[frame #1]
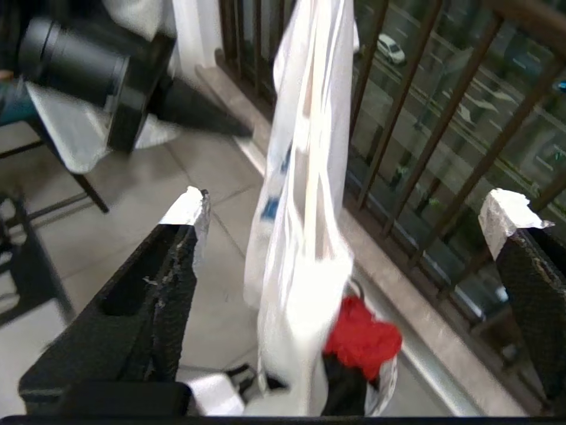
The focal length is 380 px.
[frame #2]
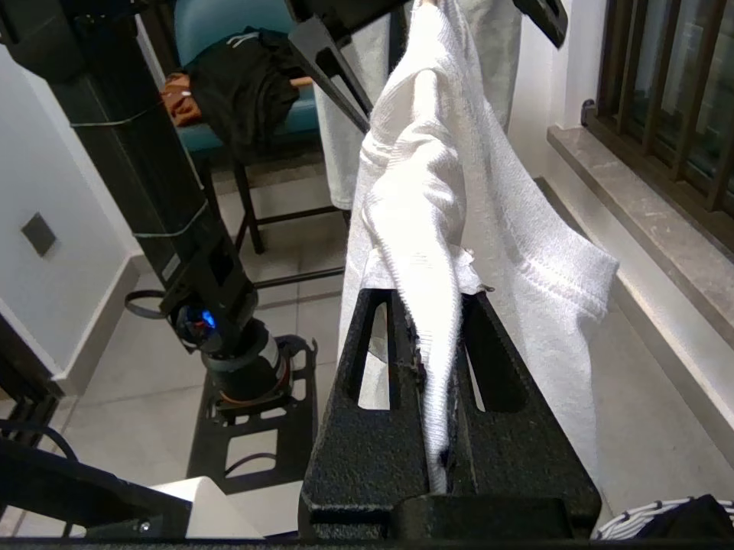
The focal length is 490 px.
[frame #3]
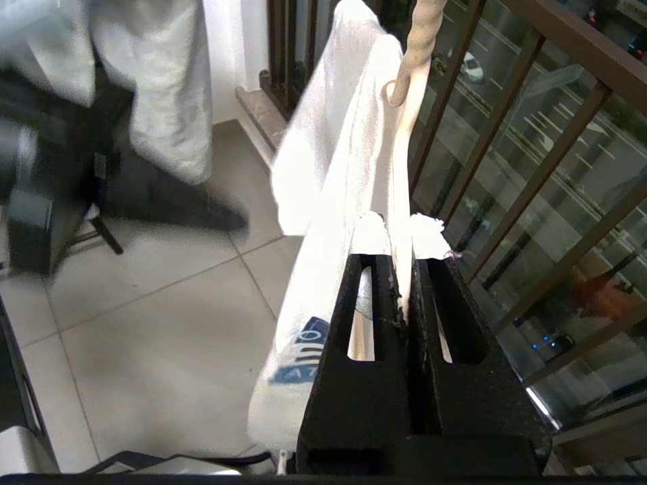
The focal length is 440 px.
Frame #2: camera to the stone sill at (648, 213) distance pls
3.4 ft
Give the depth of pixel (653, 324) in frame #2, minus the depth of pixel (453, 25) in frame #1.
1.2 ft
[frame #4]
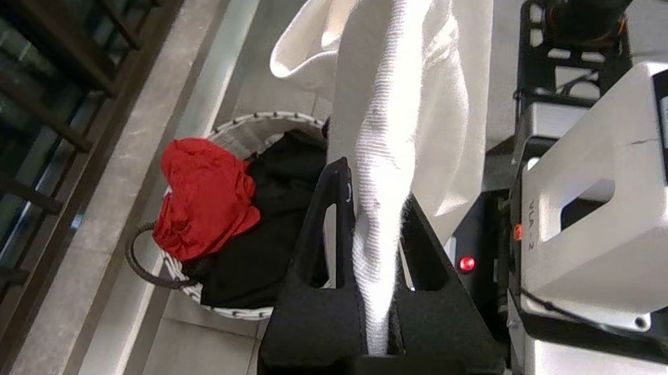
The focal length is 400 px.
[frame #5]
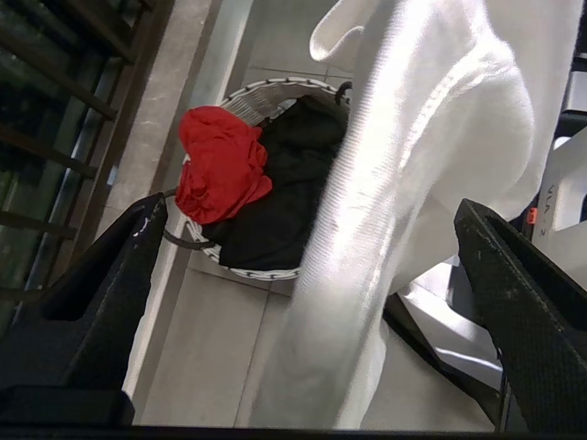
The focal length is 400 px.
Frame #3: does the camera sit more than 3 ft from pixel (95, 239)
Yes
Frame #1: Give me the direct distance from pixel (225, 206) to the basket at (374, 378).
3.0 ft
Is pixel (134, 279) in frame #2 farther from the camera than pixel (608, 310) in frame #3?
Yes
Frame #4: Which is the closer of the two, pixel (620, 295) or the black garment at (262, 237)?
Pixel (620, 295)
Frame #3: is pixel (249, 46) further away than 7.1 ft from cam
No
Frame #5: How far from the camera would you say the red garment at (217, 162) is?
2.1 ft
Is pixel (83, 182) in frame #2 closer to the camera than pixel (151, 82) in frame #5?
No
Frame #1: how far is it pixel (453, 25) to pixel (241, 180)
3.6 ft
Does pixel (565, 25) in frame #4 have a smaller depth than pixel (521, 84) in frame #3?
Yes
